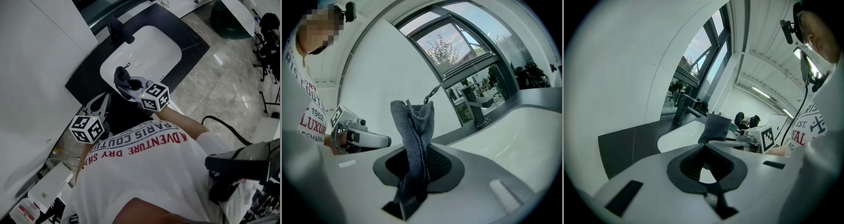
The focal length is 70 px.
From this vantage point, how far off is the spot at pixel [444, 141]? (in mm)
294 mm
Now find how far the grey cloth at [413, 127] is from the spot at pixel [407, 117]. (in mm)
15 mm
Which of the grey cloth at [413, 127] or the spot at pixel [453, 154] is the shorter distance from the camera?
the spot at pixel [453, 154]
